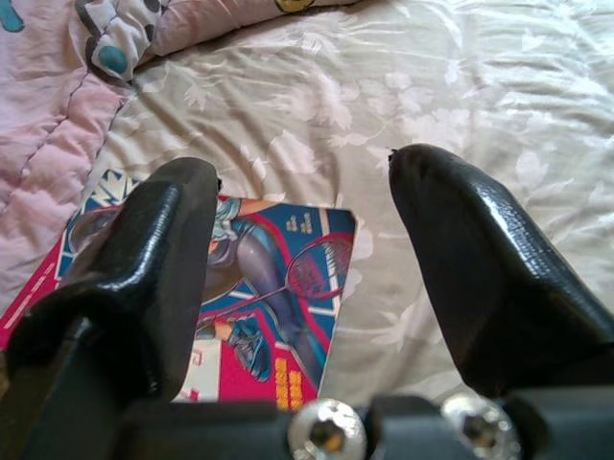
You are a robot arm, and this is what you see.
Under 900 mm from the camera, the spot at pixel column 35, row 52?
Yes
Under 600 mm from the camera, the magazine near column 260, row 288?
Yes
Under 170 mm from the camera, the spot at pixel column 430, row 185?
Yes
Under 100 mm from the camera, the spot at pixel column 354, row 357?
No
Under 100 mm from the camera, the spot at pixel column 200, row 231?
Yes
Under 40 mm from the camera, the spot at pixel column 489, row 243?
No
